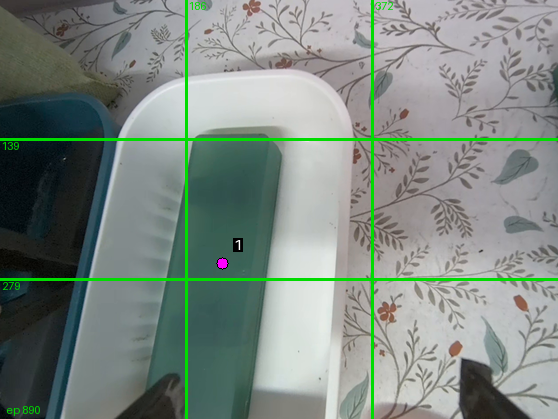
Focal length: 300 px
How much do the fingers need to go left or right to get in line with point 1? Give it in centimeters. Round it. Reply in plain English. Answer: 7 cm to the left, approximately.
